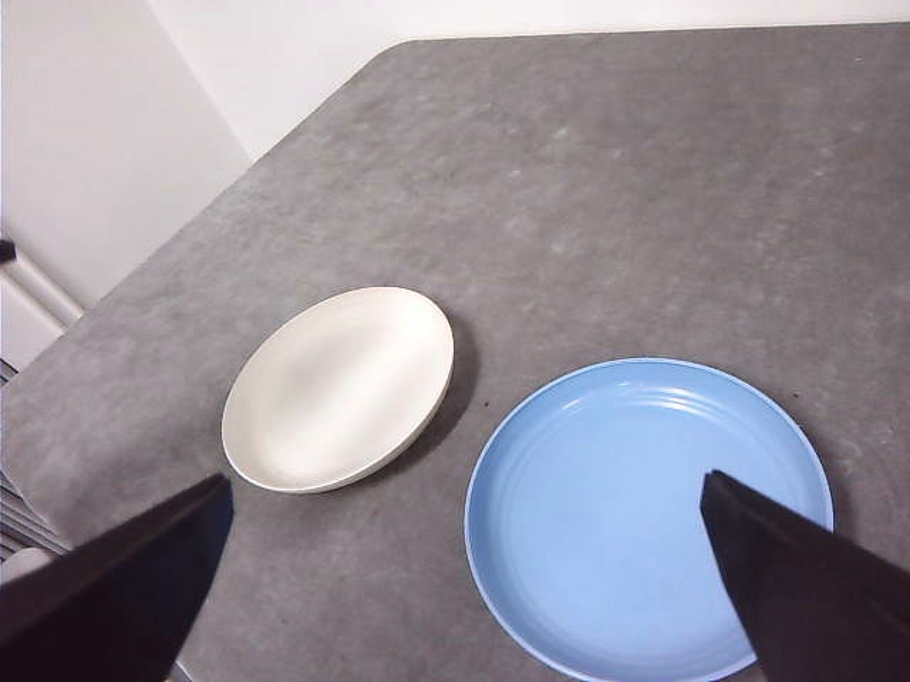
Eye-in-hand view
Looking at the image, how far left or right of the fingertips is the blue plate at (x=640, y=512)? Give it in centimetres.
10.2 cm right to line up with the blue plate at (x=640, y=512).

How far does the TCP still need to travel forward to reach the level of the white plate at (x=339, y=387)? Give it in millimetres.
That'd be 383 mm.

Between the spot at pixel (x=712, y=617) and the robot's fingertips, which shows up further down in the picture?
In the picture, the spot at pixel (x=712, y=617) appears further down.

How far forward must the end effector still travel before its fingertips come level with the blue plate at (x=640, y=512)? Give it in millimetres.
About 211 mm.

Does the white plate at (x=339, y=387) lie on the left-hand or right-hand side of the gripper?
Should be left.

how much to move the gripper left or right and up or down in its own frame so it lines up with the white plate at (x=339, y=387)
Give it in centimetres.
Aligning the claw with the white plate at (x=339, y=387) in the end effector's frame takes 10.7 cm left and 16.0 cm down.

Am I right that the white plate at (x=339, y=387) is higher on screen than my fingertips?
Yes.

